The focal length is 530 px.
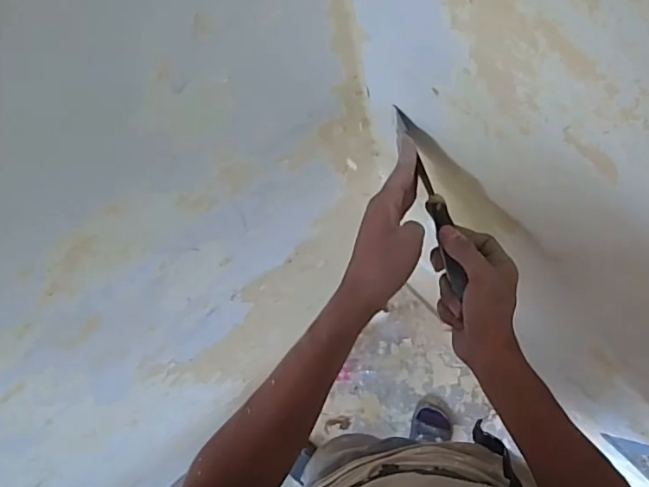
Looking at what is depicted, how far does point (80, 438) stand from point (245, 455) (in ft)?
1.247

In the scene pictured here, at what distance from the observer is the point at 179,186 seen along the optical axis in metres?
0.424

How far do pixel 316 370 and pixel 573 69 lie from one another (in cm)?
28.6

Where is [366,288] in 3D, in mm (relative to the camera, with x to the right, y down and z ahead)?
(32, 35, 410)

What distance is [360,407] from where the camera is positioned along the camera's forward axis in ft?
4.574

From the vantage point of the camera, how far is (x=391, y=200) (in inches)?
16.85

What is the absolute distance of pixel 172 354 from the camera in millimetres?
674

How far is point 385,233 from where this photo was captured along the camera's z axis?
41.2 centimetres

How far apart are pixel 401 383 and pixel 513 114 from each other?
3.818ft

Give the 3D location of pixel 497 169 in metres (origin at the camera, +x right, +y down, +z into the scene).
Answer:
(0.136, -0.059, 0.403)

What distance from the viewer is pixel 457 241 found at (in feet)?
1.419

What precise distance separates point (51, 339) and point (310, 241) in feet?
1.251

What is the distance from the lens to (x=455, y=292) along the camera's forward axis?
445 millimetres

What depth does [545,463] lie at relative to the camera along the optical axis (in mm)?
392

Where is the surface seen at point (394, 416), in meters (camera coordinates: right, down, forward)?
(0.179, 0.469, 1.378)

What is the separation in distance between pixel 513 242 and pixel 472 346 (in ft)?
0.436

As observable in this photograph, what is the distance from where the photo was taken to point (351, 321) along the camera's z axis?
16.18 inches
